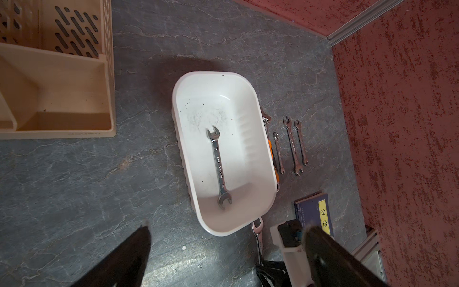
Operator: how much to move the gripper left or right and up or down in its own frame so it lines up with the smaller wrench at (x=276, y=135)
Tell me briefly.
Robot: Move 12.7 centimetres to the right and 8.8 centimetres down.
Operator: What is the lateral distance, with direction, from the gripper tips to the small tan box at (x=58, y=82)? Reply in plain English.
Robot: 20.7 centimetres to the left to line up with the small tan box at (x=58, y=82).
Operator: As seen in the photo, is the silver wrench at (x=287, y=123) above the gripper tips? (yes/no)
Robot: Yes.
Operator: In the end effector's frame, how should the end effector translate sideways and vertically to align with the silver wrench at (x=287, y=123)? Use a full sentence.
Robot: Move the gripper 16.7 centimetres to the right and 6.9 centimetres down.
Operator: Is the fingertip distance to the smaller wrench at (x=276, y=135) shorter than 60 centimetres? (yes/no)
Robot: yes
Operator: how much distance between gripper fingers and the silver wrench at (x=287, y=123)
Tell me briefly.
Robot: The silver wrench at (x=287, y=123) is 40.3 centimetres away.
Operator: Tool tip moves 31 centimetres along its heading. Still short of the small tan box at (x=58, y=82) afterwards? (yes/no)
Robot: no
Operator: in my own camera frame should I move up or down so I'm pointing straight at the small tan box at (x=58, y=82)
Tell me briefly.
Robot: Needs to go up.
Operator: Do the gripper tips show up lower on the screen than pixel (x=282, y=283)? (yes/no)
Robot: No.
